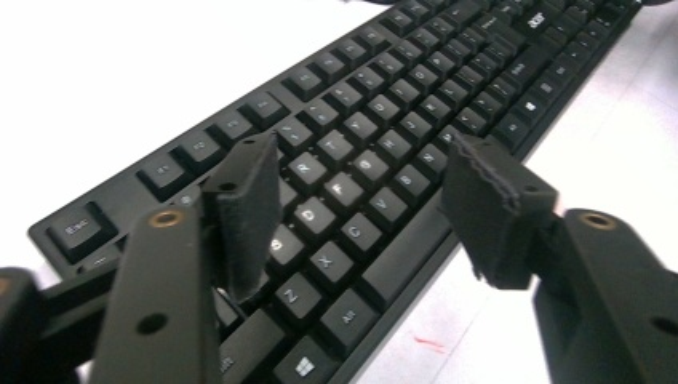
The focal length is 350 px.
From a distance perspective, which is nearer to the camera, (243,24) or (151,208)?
(151,208)

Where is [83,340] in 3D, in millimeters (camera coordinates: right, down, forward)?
(-48, 28, 65)

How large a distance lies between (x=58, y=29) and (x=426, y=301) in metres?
0.257

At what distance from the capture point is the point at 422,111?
0.627 feet

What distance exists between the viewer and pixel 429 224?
158 mm

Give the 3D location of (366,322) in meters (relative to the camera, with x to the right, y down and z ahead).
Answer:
(0.011, 0.051, 0.133)

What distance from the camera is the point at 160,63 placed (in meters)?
0.202

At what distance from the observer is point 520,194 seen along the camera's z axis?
3.05 inches

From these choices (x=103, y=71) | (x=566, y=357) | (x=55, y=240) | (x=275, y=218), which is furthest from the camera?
(x=103, y=71)

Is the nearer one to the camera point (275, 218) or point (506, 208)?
point (506, 208)

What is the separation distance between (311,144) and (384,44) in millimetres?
88

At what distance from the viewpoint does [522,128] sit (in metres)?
0.194

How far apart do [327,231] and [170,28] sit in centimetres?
17.2

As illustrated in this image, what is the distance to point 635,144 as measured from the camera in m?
0.227

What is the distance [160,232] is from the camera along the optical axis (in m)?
0.072

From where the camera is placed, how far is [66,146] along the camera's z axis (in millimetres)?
168

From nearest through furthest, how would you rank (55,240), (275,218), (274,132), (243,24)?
(275,218)
(55,240)
(274,132)
(243,24)

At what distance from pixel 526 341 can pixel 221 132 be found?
0.558 ft

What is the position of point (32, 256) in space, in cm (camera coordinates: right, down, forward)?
(-12.8, 2.8, 14.4)

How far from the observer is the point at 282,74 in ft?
0.628

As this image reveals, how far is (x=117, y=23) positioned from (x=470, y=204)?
0.236 m

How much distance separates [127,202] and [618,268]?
6.40 inches

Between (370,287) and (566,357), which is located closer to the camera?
(566,357)
